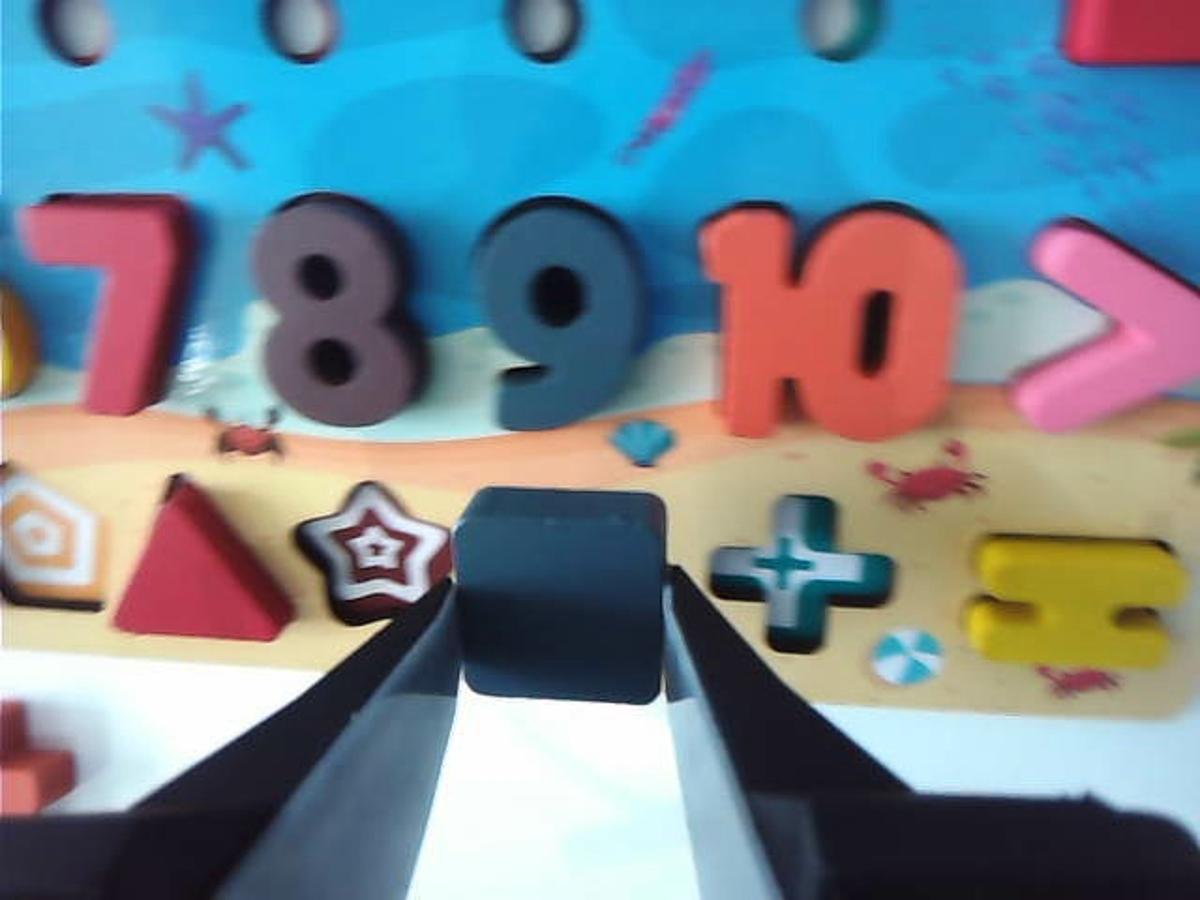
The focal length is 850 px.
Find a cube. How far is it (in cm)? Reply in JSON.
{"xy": [557, 561], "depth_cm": 12.4}
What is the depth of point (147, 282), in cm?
14.2
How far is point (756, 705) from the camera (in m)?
0.084
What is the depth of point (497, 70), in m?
0.131
